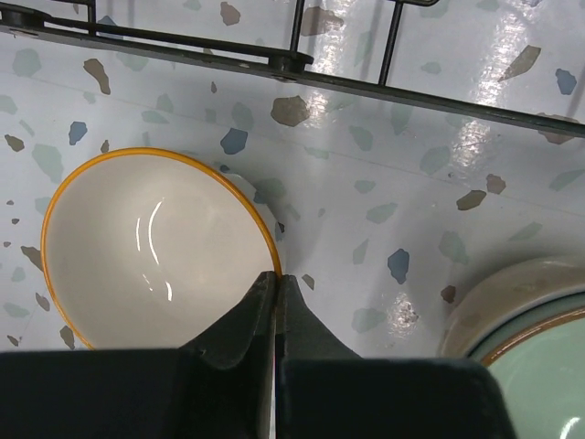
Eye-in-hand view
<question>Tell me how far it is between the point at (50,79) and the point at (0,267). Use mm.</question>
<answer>about 134 millimetres</answer>
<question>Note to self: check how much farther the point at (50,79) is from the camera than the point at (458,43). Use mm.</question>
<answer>about 37 millimetres</answer>
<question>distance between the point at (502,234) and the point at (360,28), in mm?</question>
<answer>about 118 millimetres</answer>
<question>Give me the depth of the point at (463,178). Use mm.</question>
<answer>about 169 millimetres</answer>
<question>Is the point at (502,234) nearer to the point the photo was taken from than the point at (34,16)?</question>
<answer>no</answer>
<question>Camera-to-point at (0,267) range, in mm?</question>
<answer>about 236 millimetres</answer>
